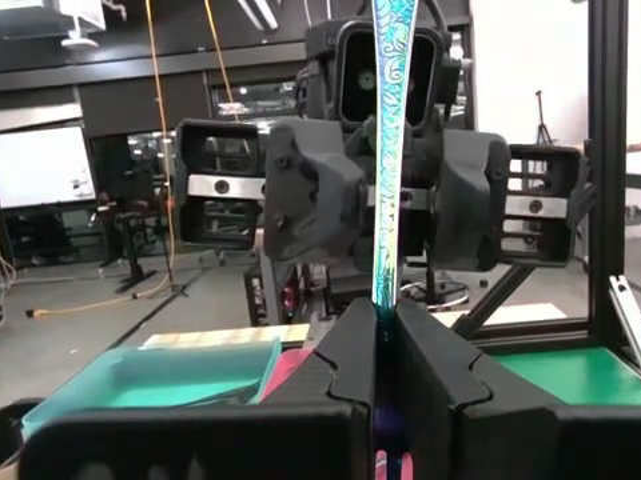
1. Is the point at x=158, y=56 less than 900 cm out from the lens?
yes
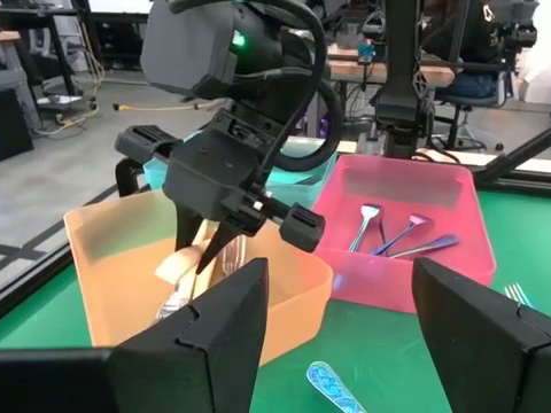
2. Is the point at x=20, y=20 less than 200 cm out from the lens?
no
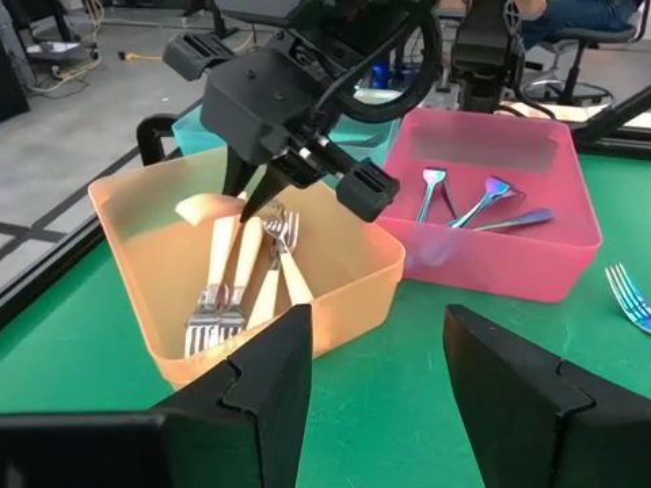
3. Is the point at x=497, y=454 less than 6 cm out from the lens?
no
